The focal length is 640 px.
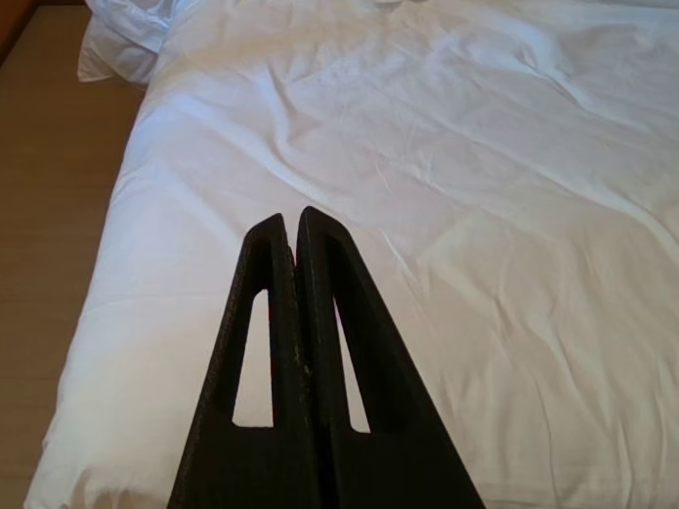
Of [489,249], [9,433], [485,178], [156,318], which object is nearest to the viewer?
[156,318]

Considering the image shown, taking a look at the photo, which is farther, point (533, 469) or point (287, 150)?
point (287, 150)

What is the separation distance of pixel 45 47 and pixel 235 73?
5.265ft

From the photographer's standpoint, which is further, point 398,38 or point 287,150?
point 398,38

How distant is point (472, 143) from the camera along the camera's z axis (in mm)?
756

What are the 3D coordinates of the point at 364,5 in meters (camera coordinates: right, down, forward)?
(0.036, -0.395, 1.022)

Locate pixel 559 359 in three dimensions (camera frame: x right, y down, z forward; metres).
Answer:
(0.172, 0.083, 0.538)

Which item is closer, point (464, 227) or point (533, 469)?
point (533, 469)

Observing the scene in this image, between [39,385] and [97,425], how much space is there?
791 mm

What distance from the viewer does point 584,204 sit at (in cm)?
68.7

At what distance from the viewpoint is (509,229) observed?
2.123 feet

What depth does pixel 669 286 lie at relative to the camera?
606mm

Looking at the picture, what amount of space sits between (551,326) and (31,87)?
6.133 ft

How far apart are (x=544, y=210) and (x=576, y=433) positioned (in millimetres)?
249

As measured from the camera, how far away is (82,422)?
47.4 cm

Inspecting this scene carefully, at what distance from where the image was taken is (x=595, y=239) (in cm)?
64.5

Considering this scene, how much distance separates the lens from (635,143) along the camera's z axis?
0.781m

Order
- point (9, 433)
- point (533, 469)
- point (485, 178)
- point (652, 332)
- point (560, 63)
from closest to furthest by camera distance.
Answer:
point (533, 469) < point (652, 332) < point (485, 178) < point (560, 63) < point (9, 433)

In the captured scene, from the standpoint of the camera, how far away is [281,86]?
0.823 metres

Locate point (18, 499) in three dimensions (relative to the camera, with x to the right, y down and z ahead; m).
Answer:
(-0.543, 0.418, 0.996)

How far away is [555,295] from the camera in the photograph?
58.6 cm

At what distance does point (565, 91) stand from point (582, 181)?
0.652 feet

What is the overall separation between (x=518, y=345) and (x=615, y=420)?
0.283ft
